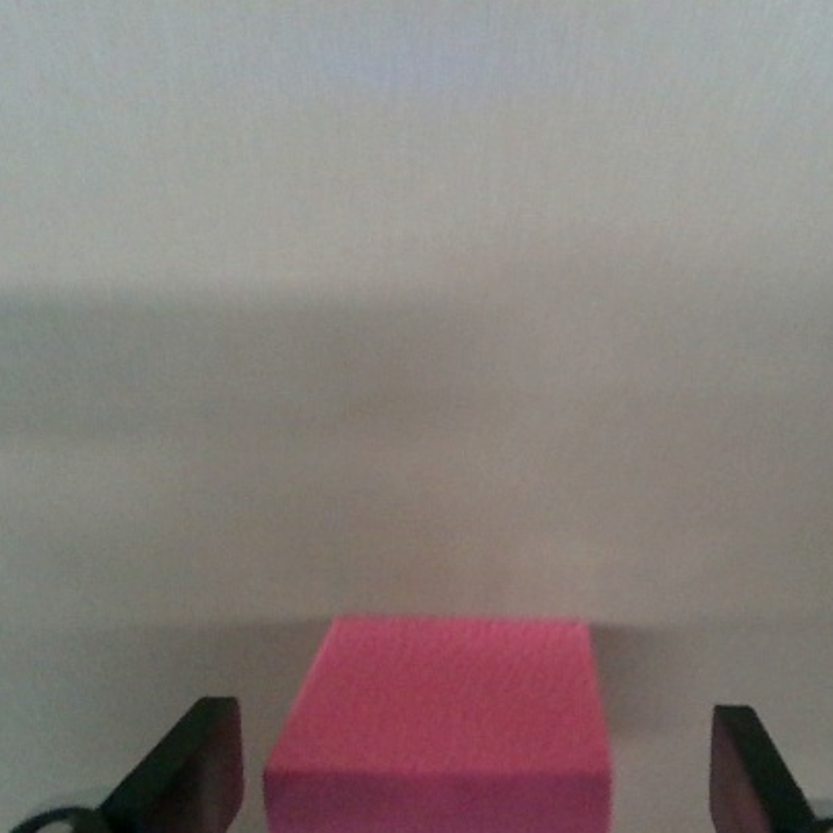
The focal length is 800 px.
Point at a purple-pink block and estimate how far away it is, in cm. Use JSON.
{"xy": [440, 753], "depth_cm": 13.3}
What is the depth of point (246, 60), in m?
0.14
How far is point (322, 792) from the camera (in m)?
0.13
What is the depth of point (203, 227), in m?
0.15
